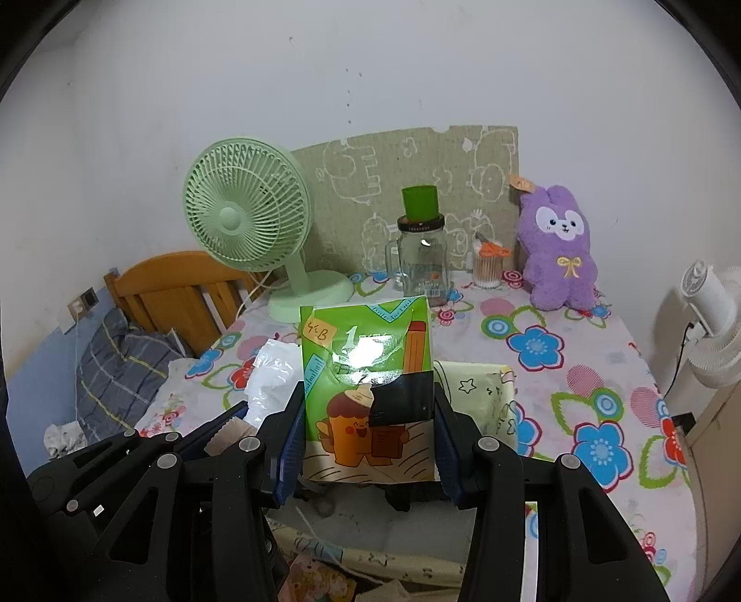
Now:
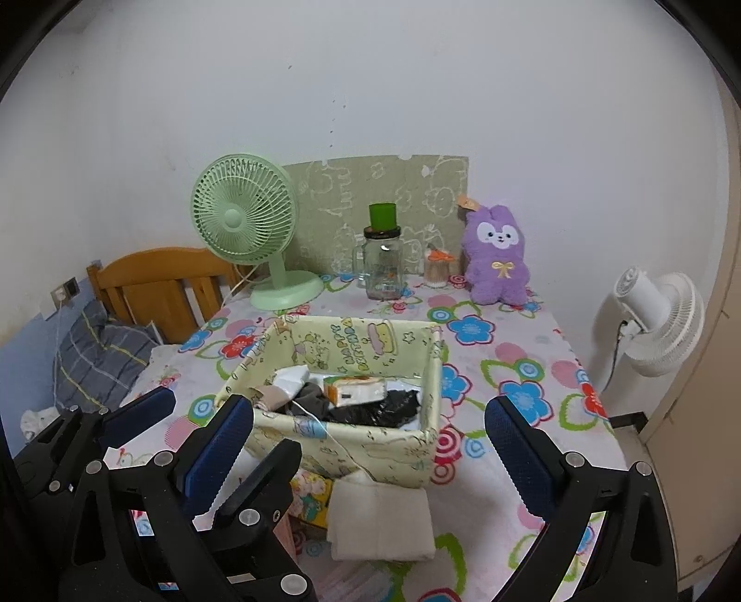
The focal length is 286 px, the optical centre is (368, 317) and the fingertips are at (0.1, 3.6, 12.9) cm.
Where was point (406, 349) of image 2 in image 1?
[463, 399]
